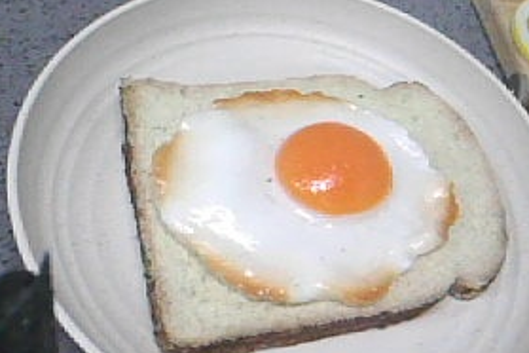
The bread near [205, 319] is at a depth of 11.4 inches.
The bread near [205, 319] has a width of 5.3 inches.
